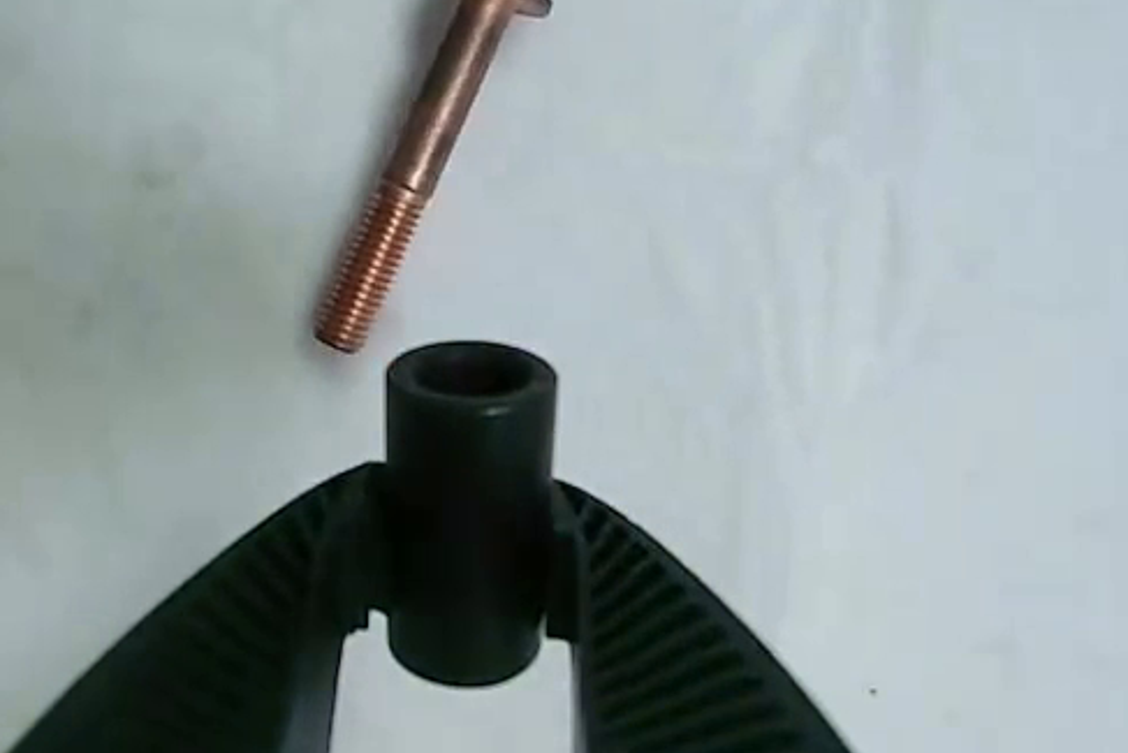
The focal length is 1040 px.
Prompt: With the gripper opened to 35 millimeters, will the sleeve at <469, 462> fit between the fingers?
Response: yes

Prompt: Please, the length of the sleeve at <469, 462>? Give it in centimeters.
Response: approx. 4.2 centimeters

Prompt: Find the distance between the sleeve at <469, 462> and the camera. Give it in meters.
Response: approx. 0.116 meters

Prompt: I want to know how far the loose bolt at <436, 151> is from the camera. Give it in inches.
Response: approx. 7.0 inches

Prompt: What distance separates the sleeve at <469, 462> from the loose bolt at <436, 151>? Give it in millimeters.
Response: approx. 77 millimeters

